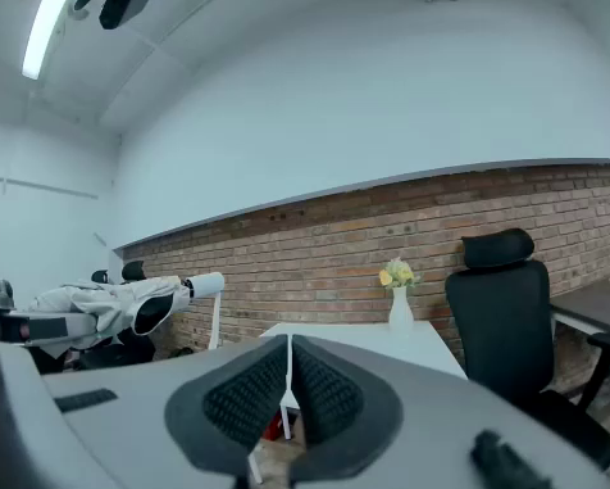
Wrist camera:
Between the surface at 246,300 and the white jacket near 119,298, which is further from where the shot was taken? The surface at 246,300 is the farther one.
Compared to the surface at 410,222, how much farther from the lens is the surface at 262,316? By about 25.9 cm.
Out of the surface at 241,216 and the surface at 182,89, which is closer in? the surface at 241,216
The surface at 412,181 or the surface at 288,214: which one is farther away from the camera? Farther: the surface at 288,214
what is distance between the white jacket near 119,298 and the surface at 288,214 approx 102.0 cm
